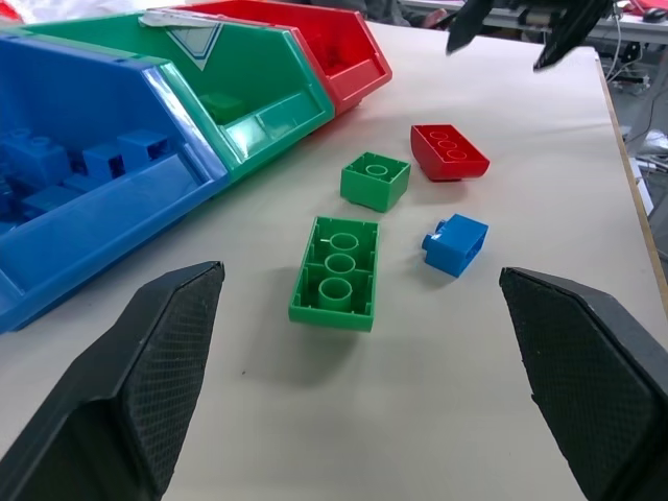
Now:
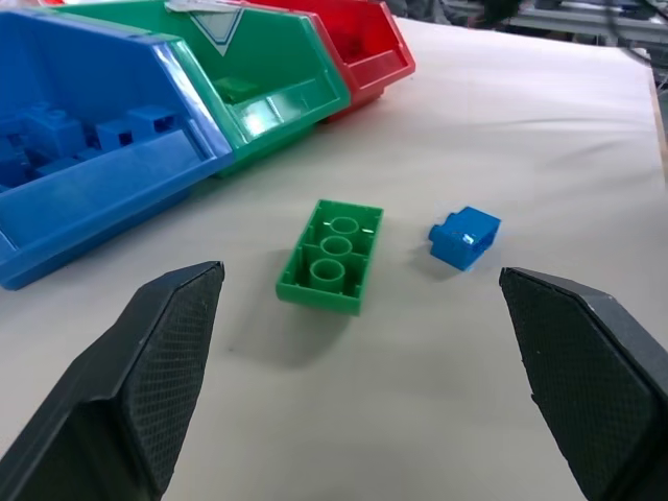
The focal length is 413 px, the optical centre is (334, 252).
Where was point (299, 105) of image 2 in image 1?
[287, 121]
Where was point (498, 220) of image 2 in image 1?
[486, 226]
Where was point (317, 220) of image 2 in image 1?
[317, 238]
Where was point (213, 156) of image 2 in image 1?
[210, 179]
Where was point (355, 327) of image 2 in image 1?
[364, 342]
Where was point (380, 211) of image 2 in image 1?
[376, 225]
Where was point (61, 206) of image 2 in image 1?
[65, 241]
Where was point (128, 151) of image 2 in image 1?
[127, 181]
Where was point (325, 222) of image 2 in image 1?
[323, 239]
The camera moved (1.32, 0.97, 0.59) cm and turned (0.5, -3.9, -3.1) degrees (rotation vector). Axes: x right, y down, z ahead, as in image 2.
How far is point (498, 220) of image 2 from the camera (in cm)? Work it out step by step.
Same point in image 1: (486, 226)
Lens distortion: small
Corrected for the turn = (486, 226) rotated by (-0.5, 3.9, 3.1) degrees = (520, 238)
Shift in x = 520 − 498 = 22 px
Pixels from centre = 520 − 334 = 186 px
Depth = (focal length × move right − pixels from centre × move ahead) / shift = (413 × 1.32 − 186 × 0.59) / 22 = (545.16 − 109.74) / 22 = 435.42 / 22 = 19.8 cm
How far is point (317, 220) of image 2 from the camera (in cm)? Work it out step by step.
Same point in image 1: (317, 238)
Lens distortion: small
Corrected for the turn = (317, 238) rotated by (-0.5, 3.9, 3.1) degrees = (346, 241)
Shift in x = 346 − 317 = 29 px
Pixels from centre = 346 − 334 = 12 px
Depth = (focal length × move right − pixels from centre × move ahead) / shift = (413 × 1.32 − 12 × 0.59) / 29 = (545.16 − 7.08) / 29 = 538.08 / 29 = 18.6 cm
